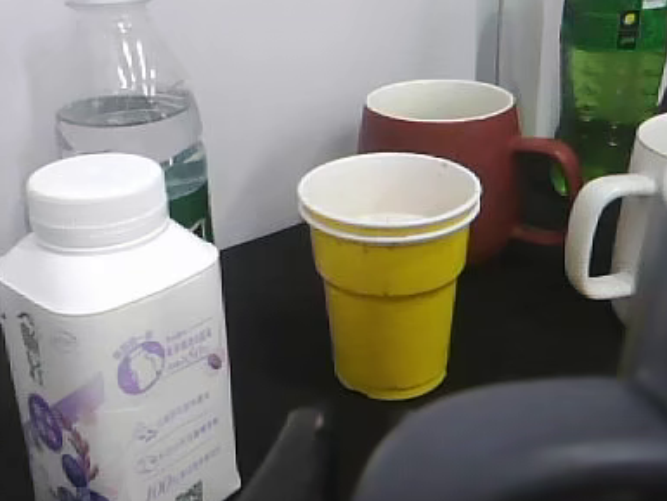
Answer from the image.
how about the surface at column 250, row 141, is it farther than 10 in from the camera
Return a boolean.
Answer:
True
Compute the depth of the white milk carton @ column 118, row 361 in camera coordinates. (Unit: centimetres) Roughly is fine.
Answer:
Roughly 24 cm.
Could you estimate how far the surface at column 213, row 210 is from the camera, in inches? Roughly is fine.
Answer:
Roughly 18 in.
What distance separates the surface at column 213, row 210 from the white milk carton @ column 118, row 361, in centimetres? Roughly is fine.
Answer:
Roughly 23 cm.
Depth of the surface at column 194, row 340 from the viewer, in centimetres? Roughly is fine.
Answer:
Roughly 26 cm.
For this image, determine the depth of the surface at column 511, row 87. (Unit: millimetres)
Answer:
Roughly 585 mm.
